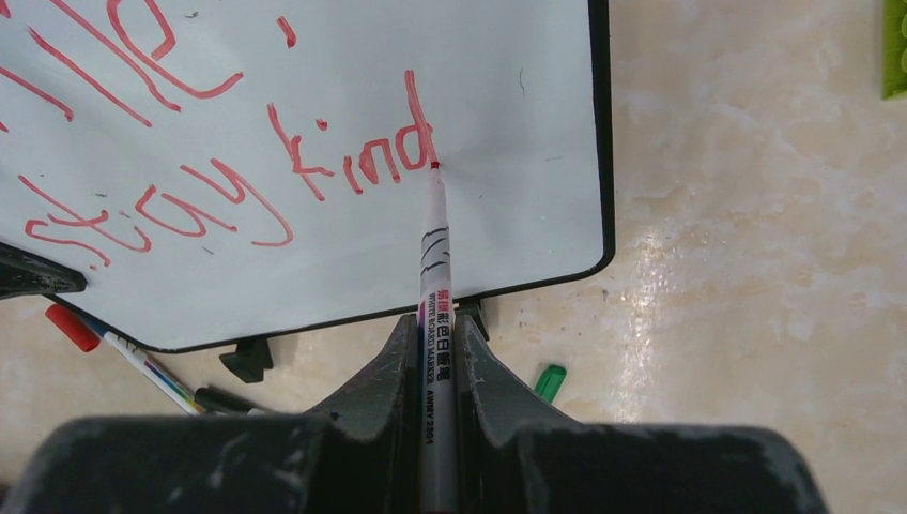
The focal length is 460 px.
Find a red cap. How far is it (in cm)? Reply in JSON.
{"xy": [80, 336], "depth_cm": 33.5}
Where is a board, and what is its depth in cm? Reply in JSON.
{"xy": [228, 129], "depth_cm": 17.0}
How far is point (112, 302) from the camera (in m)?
0.257
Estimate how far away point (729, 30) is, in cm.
24.5
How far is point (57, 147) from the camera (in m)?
0.174
